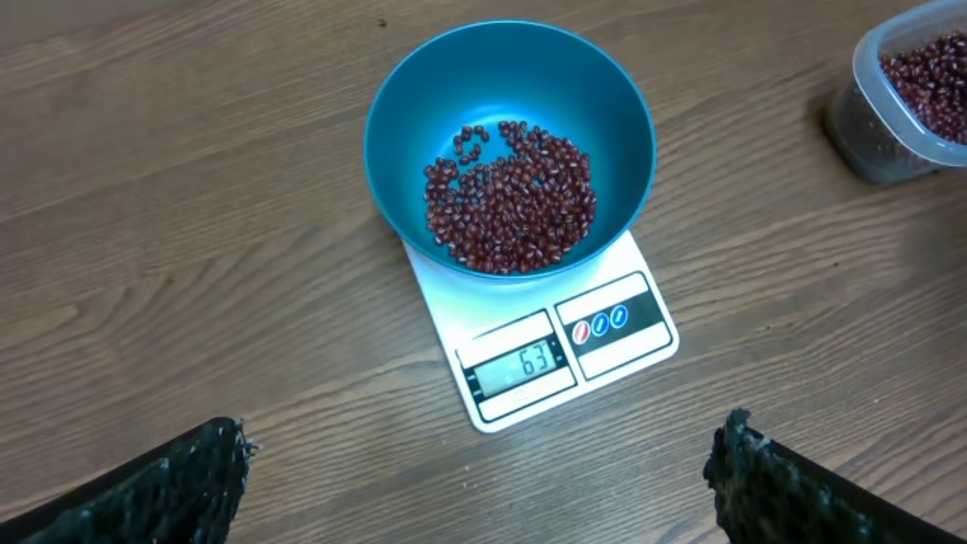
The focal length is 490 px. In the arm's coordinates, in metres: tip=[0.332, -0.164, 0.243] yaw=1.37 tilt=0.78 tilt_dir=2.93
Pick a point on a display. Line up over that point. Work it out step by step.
Display: at (525, 363)
Where the gripper would land: (478, 439)
Error right in the picture ≈ 0.030 m
Error up in the picture ≈ 0.049 m
Picture right, in the arm's axes = (cos(yaw), sin(yaw)) = (cos(1.37), sin(1.37)) = (0.199, 0.980)
Picture up, in the arm's axes = (-sin(yaw), cos(yaw)) = (-0.980, 0.199)
Move = error right × picture right + error up × picture up = 0.030 × (0.199, 0.980) + 0.049 × (-0.980, 0.199) = (-0.042, 0.039) m
New position = tip + move = (0.332, -0.164) + (-0.042, 0.039) = (0.290, -0.125) m
Length of the move = √((-0.042)² + 0.039²) = 0.057 m
Lined up already (within 0.02 m)? 0.057 ≥ 0.02, so no
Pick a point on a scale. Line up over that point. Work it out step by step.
Scale: at (546, 337)
Where the gripper would land: (478, 439)
Error right in the picture ≈ 0.045 m
Error up in the picture ≈ 0.066 m
Picture right, in the arm's axes = (cos(yaw), sin(yaw)) = (cos(1.37), sin(1.37)) = (0.199, 0.980)
Picture up, in the arm's axes = (-sin(yaw), cos(yaw)) = (-0.980, 0.199)
Move = error right × picture right + error up × picture up = 0.045 × (0.199, 0.980) + 0.066 × (-0.980, 0.199) = (-0.056, 0.057) m
New position = tip + move = (0.332, -0.164) + (-0.056, 0.057) = (0.276, -0.107) m
Length of the move = √((-0.056)² + 0.057²) = 0.080 m
Lined up already (within 0.02 m)? 0.080 ≥ 0.02, so no
